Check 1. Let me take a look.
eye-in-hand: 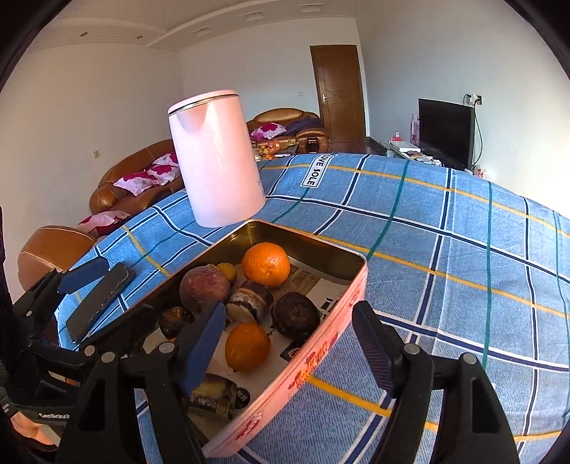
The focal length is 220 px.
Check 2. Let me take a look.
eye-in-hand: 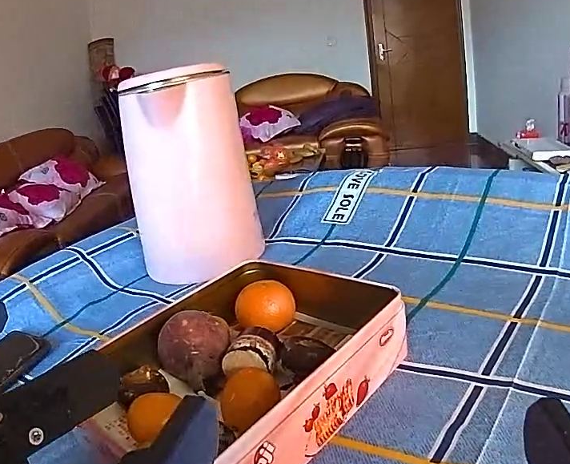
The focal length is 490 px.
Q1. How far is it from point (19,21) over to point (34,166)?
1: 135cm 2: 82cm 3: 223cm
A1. 1

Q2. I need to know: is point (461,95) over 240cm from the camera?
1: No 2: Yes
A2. 2

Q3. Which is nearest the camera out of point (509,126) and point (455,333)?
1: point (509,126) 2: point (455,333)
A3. 2

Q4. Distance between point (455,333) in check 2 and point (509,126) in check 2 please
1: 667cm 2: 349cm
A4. 2

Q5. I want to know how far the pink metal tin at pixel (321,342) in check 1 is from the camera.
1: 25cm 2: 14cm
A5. 2

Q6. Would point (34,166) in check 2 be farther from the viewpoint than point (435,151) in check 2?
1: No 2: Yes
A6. 1

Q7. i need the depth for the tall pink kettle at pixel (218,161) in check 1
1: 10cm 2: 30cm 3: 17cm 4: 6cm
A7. 2

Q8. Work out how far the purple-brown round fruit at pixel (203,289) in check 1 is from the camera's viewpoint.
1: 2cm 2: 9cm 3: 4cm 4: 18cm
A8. 4

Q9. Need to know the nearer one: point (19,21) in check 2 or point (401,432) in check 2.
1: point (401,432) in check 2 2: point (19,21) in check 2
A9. 1

